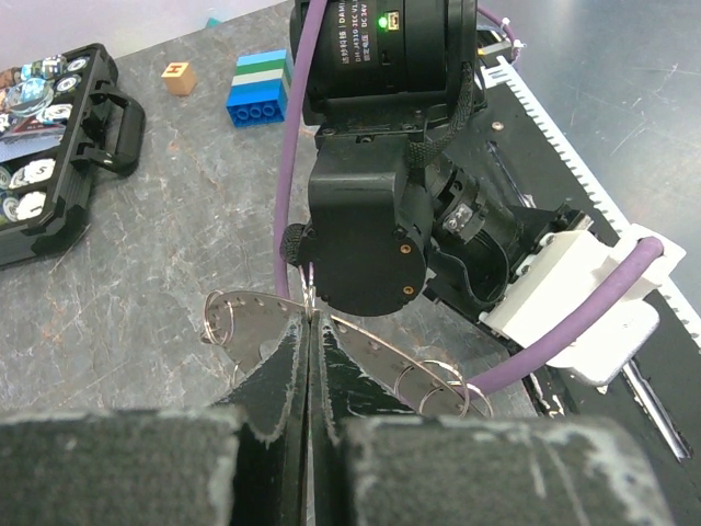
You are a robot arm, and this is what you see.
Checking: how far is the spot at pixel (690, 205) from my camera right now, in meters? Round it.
0.41 m or so.

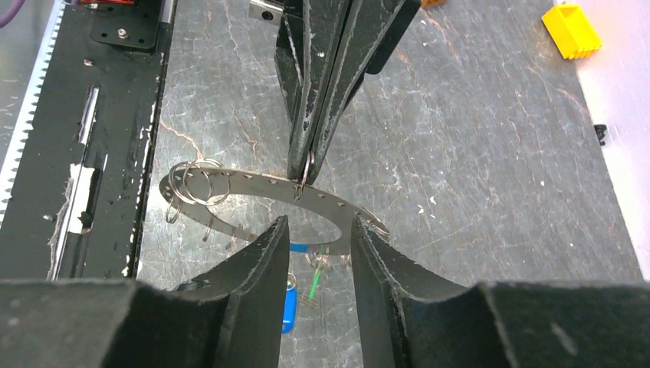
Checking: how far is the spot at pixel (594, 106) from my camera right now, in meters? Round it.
0.60 m or so.

